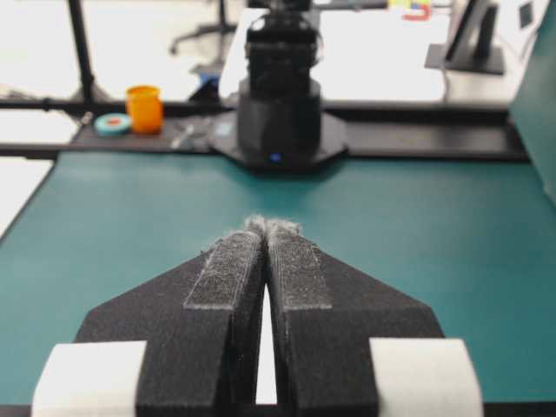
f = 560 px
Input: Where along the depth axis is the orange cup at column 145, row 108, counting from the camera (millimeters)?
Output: Approximately 864mm.
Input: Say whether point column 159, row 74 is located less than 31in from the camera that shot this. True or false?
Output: false
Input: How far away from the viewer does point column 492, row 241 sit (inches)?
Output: The depth is 26.0in.
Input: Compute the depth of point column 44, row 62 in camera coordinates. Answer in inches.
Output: 46.5in from the camera.
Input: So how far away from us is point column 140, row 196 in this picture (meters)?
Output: Approximately 0.727m.
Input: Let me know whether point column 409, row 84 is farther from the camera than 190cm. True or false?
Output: false
